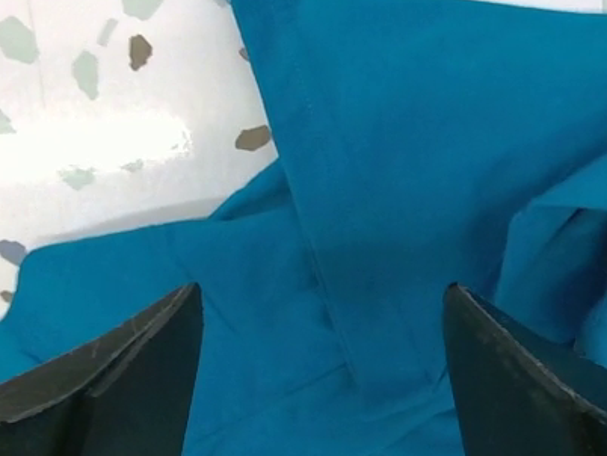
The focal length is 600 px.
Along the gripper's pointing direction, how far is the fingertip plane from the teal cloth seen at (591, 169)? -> 4.1 centimeters
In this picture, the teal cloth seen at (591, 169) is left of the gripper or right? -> right
